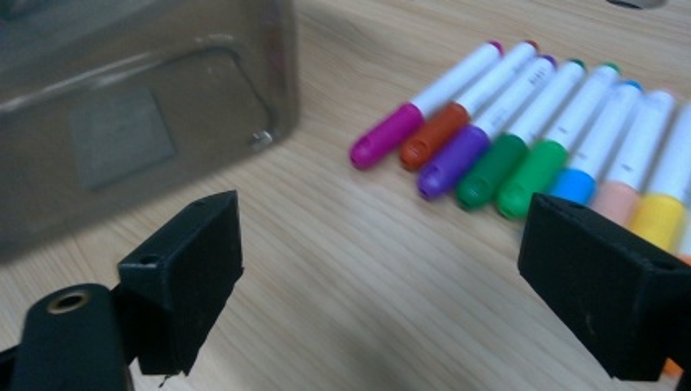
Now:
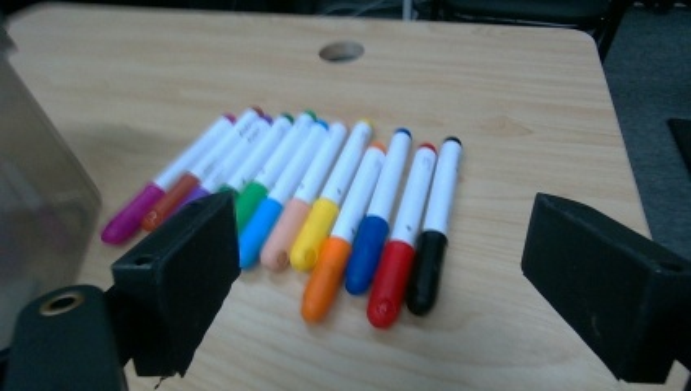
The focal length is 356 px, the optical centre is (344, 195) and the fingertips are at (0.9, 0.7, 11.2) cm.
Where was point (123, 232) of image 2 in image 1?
[374, 155]
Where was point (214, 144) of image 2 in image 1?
[482, 76]
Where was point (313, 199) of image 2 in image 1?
[641, 187]
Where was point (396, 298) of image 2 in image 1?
out of view
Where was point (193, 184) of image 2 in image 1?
[461, 121]
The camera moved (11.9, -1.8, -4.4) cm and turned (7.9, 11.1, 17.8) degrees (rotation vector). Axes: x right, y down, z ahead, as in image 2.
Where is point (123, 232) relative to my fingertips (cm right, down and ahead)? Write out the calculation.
Same point in image 1: (374, 155)
Lens distortion: small
With the camera's turn undone = (374, 155) rotated by (-7.9, -11.1, -17.8) degrees = (300, 207)
Disparity in x = 300 - 123 = 177 px
Pixels from centre = 300 - 344 = -44 px
Depth = (focal length × move right - pixels from centre × move ahead) / disparity = (356 × 11.9 - (-44) × (-4.4)) / 177 = (4236.4 - 193.6) / 177 = 4042.8 / 177 = 22.8 cm
Right of the camera ≈ -14.3 cm
Down from the camera ≈ 2.4 cm
From the fingertips = (right, down, depth) - fingertips = (-14.3, 2.4, 22.8) - (0.9, 0.7, 11.2) = (-15.2, 1.7, 11.6) cm
Between the fingers? no
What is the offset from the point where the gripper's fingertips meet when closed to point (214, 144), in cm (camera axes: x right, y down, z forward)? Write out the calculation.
Same point in image 1: (482, 76)
Lens distortion: small
With the camera's turn undone = (482, 76) rotated by (-7.9, -11.1, -17.8) degrees = (373, 109)
Disparity in x = 373 - 214 = 159 px
Pixels from centre = 373 - 344 = 29 px
Depth = (focal length × move right - pixels from centre × move ahead) / disparity = (356 × 11.9 - 29 × (-4.4)) / 159 = (4236.4 - (-127.6)) / 159 = 4364 / 159 = 27.4 cm
Right of the camera ≈ -10.2 cm
Down from the camera ≈ -4.0 cm
From the fingertips = (right, down, depth) - fingertips = (-10.2, -4.0, 27.4) - (0.9, 0.7, 11.2) = (-11.1, -4.7, 16.2) cm
Between the fingers? no
